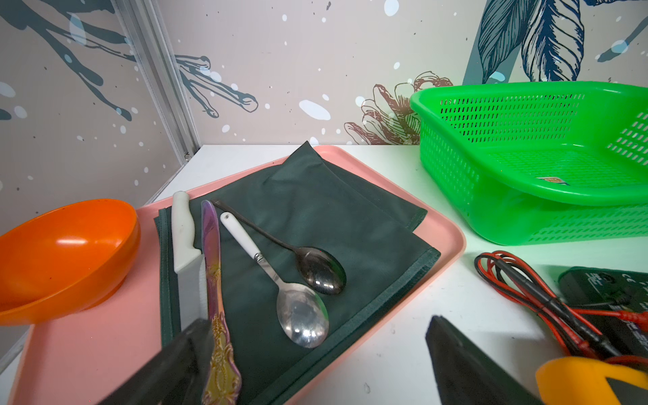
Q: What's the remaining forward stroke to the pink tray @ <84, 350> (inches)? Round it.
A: 2
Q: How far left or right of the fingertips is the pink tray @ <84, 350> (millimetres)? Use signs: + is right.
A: -184
